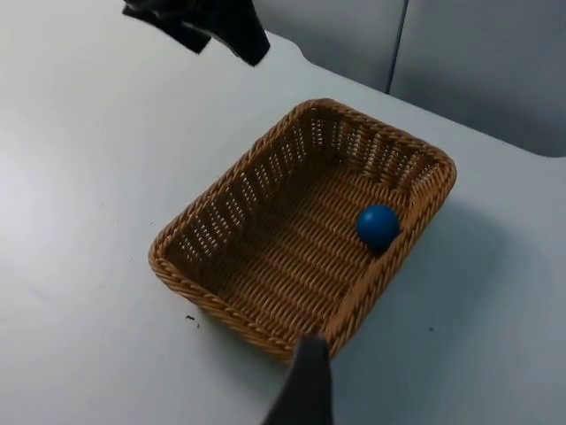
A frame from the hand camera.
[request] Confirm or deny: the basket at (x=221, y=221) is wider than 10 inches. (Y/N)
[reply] N
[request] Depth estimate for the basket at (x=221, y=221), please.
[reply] The basket at (x=221, y=221) sits about 21.2 inches away.
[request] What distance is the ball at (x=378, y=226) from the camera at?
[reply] 20.9 inches or so.
